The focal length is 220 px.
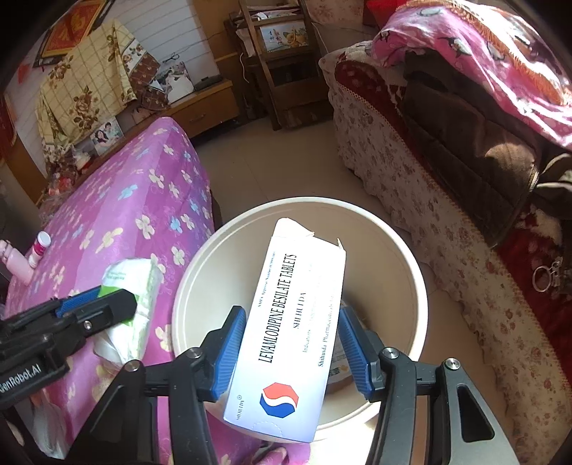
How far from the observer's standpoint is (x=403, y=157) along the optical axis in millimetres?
395

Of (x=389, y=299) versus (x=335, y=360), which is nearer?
(x=389, y=299)

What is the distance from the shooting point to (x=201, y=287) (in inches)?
10.11

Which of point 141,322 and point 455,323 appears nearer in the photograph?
point 141,322

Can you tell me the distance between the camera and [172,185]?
39.0 centimetres

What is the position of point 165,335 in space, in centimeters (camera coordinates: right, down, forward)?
(-14.2, 9.4, 20.9)

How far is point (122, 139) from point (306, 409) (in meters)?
1.701

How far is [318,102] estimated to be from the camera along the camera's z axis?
1.063 metres

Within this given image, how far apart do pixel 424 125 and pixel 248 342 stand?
365 mm

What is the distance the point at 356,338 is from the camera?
0.288ft

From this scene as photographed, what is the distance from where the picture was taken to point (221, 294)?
0.295 m

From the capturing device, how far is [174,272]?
29.0cm

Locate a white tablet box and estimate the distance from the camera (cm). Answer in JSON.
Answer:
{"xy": [296, 328], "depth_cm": 10.1}

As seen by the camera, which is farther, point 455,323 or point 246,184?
point 246,184

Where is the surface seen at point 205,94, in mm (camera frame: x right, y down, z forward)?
(-509, -954, 1001)

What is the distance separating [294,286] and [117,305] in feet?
0.353

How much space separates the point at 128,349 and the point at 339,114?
78.1cm

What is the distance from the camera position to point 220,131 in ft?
4.573
